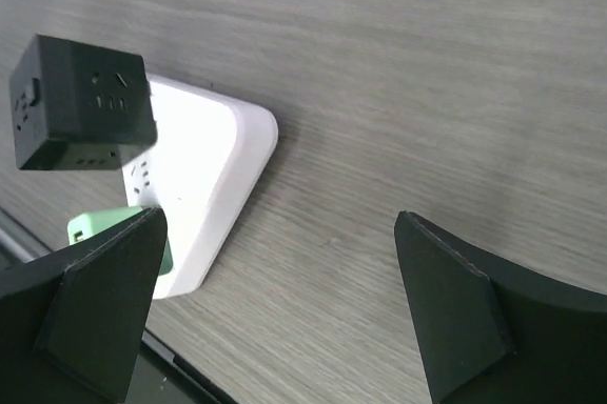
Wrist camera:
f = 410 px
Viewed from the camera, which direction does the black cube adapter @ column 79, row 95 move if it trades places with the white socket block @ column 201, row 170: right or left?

right

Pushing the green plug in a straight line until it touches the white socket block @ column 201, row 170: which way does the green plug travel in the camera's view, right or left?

right

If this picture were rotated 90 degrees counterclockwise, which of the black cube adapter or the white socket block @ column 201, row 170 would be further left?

the black cube adapter

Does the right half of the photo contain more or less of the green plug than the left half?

less

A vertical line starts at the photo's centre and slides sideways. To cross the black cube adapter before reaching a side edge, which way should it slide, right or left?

left

